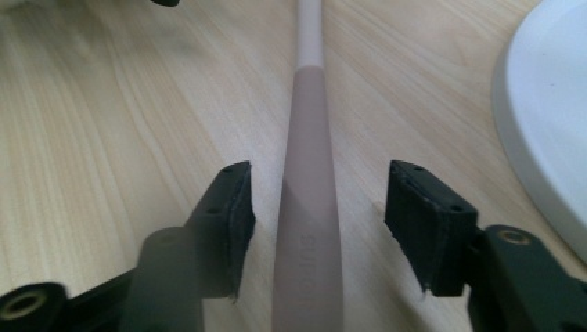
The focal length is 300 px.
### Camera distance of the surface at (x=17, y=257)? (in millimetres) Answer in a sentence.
The depth of the surface at (x=17, y=257) is 121 millimetres.

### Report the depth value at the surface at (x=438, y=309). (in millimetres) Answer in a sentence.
From the lens, the surface at (x=438, y=309) is about 102 millimetres away.

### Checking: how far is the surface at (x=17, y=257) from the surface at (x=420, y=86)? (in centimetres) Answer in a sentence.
Measured in 3D, the distance from the surface at (x=17, y=257) to the surface at (x=420, y=86) is 19.3 centimetres.

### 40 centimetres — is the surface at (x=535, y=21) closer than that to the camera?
Yes.

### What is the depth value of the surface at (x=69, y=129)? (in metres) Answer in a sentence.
From where the picture was taken, the surface at (x=69, y=129) is about 0.151 metres away.

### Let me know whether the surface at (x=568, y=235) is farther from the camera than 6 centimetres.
Yes.

